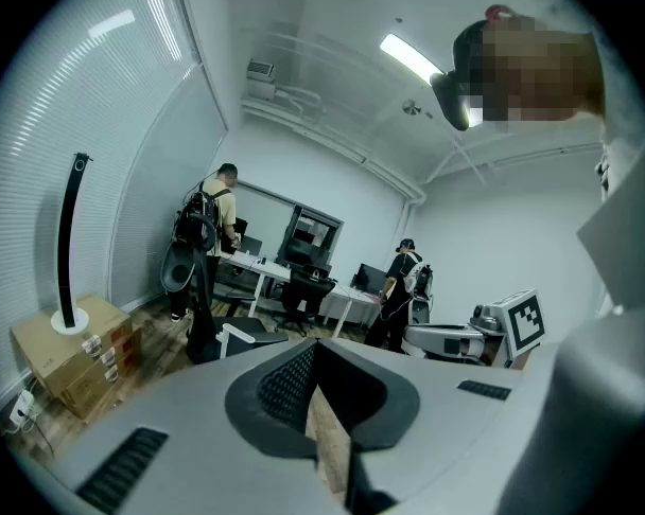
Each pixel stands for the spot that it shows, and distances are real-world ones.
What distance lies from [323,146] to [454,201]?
93.33 inches

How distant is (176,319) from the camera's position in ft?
4.065

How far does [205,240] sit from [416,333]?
0.813 m

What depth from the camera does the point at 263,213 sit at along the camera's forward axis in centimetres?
240.7

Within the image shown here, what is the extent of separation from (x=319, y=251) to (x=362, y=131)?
2.092 m

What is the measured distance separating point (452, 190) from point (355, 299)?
97.33 inches

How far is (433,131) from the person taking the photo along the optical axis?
1694 mm

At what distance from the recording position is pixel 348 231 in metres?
2.694

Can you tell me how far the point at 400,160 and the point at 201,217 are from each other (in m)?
3.190

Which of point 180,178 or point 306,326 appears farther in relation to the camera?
point 306,326

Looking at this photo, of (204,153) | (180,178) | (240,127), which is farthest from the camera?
(240,127)

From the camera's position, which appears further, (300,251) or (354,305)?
(354,305)

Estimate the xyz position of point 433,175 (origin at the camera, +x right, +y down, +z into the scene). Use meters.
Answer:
(1.891, -1.402, 2.255)

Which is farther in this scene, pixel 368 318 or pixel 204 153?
pixel 368 318

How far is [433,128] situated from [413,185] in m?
1.036

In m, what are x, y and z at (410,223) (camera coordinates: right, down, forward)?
(1.774, -0.701, 2.996)

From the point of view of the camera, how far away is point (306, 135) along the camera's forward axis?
2.085 m

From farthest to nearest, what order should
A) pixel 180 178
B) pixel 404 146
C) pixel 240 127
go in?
1. pixel 404 146
2. pixel 240 127
3. pixel 180 178

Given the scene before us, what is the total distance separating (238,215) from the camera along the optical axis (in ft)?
7.508

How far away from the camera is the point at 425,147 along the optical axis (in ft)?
6.675

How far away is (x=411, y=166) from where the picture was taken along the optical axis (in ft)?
8.462

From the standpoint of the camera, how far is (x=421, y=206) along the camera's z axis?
284.5 cm

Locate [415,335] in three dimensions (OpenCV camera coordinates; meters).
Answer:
(0.117, 0.098, 0.174)
